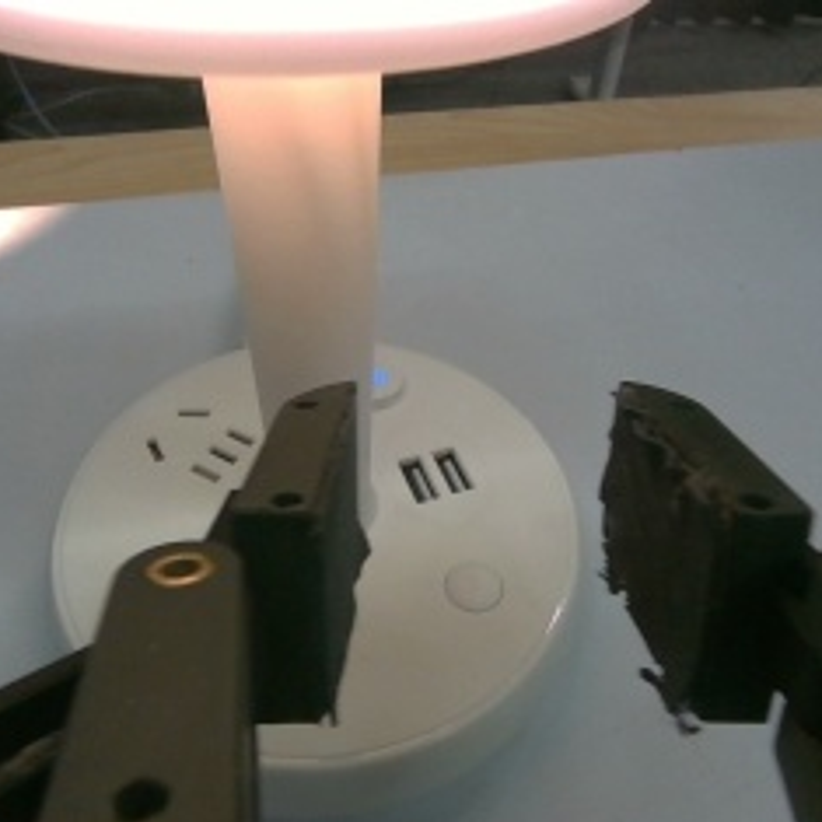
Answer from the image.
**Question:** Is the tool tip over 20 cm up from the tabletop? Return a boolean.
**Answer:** False

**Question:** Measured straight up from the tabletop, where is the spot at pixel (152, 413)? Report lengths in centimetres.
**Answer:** Relative to the tabletop, the height of the spot at pixel (152, 413) is 3.2 cm.

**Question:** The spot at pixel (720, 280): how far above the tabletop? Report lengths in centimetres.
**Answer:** Relative to the tabletop, the height of the spot at pixel (720, 280) is 0.0 cm.

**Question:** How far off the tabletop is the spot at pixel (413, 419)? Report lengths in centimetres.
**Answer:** Measured up from the tabletop, the spot at pixel (413, 419) is at 3.0 cm.

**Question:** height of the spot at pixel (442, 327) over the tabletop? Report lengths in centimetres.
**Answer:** The spot at pixel (442, 327) is 0.0 cm above the tabletop.

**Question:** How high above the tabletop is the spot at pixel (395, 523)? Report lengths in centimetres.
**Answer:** Relative to the tabletop, the height of the spot at pixel (395, 523) is 3.0 cm.

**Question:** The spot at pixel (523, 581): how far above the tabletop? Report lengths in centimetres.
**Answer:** The spot at pixel (523, 581) is 3.0 cm above the tabletop.

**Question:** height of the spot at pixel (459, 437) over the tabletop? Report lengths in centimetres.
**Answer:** The spot at pixel (459, 437) is 3.0 cm above the tabletop.

